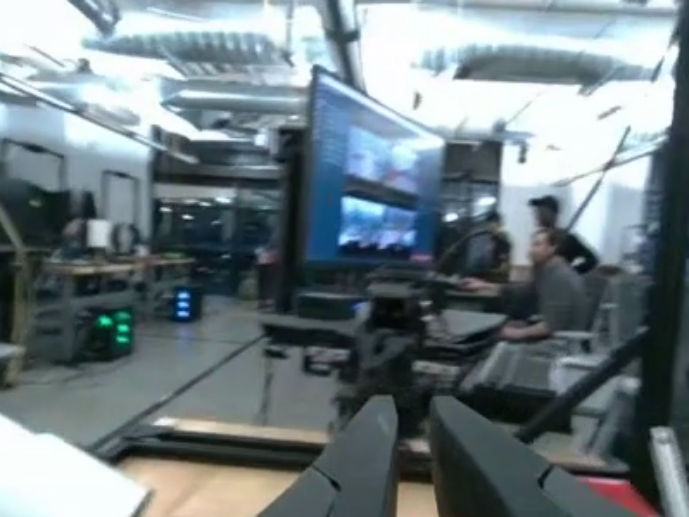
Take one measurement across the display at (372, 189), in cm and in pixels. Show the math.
Physical span ≈ 38.2 cm
Edge pixels: (367, 262), (379, 102)
Apparent span = √((379 - 367)² + (262 - 102)²) = 160 px
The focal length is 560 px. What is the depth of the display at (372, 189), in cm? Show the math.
Distance from the camera = focal length · physical span / apparent span = 560 · 38.2 / 160 = 133.7 cm
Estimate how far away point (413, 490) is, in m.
0.728
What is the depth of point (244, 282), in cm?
552.1
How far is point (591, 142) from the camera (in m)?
4.859
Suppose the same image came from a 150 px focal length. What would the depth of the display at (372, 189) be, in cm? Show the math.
Distance from the camera = focal length · physical span / apparent span = 150 · 38.2 / 160 = 35.8 cm
